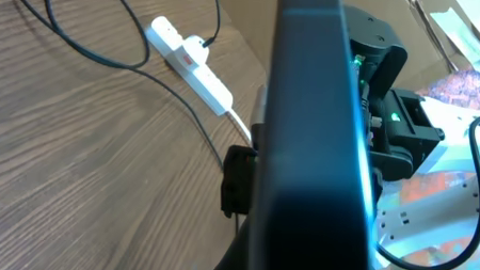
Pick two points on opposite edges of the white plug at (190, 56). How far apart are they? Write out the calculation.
Actual span ≈ 20.5 cm
Edge pixels: (155, 18), (232, 102)
Span in pixels = sqrt((232 - 155)^2 + (102 - 18)^2) = 114 px
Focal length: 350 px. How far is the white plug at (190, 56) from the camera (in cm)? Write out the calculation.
Depth = focal length * actual span / span in pixels = 350 * 20.5 / 114 = 62.9 cm
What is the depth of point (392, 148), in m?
0.286
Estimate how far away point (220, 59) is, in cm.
78.8
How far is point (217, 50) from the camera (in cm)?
79.6
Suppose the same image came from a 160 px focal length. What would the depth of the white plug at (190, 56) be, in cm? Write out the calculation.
Depth = focal length * actual span / span in pixels = 160 * 20.5 / 114 = 28.8 cm
